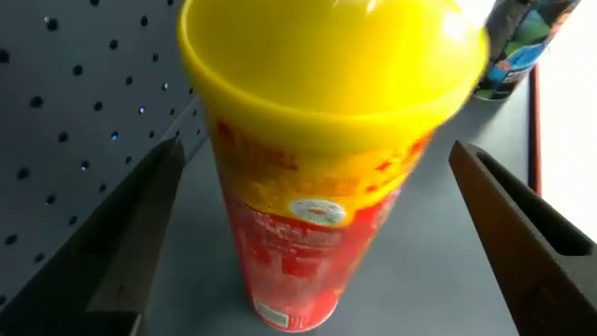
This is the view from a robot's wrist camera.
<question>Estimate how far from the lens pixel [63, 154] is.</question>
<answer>~185 mm.</answer>
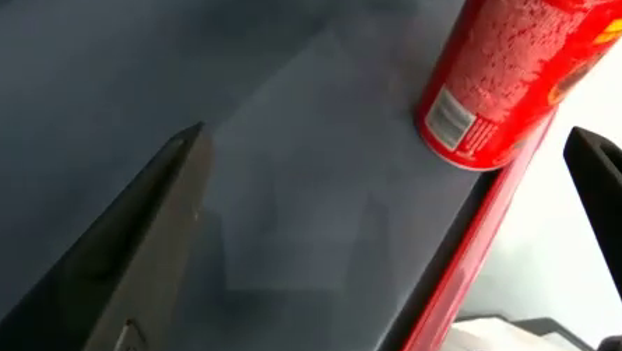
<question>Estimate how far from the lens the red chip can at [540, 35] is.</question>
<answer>~171 mm.</answer>
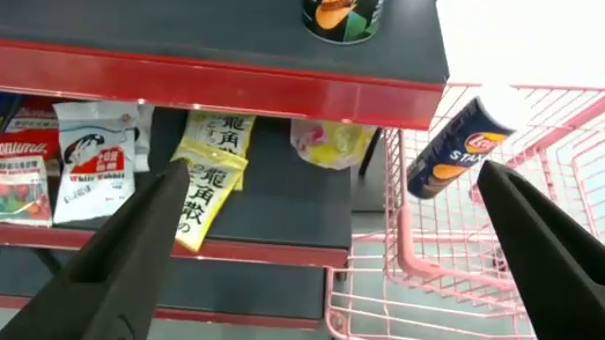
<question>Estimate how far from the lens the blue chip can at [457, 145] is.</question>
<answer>~498 mm.</answer>
